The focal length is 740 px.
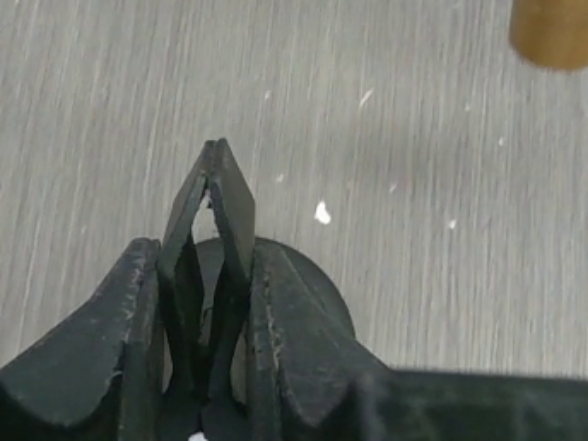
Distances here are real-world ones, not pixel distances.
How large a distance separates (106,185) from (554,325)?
22.8cm

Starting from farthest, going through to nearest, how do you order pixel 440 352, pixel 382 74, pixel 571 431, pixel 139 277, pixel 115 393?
pixel 382 74 > pixel 440 352 > pixel 139 277 > pixel 115 393 > pixel 571 431

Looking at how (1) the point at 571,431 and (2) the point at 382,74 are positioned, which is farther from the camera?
(2) the point at 382,74

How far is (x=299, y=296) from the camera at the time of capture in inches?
4.42

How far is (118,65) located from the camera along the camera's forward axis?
382mm

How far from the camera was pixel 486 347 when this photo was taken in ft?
1.193

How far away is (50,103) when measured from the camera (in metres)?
0.377

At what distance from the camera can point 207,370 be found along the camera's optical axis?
134 mm

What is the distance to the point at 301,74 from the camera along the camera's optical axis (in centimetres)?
38.5

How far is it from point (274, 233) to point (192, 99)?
8.2 cm

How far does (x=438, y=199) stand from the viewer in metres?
0.375

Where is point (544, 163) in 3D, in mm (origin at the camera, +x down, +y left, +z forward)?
(-29, -123, 381)

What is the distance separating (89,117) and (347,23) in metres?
0.145

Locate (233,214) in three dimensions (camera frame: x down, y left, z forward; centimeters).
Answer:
(-0.1, 1.1, 13.2)

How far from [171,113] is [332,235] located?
103mm

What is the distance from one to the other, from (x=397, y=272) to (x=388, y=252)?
0.035 feet

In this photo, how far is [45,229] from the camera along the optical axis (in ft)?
1.199

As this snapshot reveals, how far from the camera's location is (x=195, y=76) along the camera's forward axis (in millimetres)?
382

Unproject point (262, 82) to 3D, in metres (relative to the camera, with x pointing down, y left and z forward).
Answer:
(-0.072, 0.017, 0.383)

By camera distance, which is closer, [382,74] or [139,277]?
[139,277]

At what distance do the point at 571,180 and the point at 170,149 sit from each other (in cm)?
20.0

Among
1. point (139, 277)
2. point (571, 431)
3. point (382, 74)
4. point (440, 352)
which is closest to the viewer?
point (571, 431)

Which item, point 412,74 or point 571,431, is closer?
point 571,431
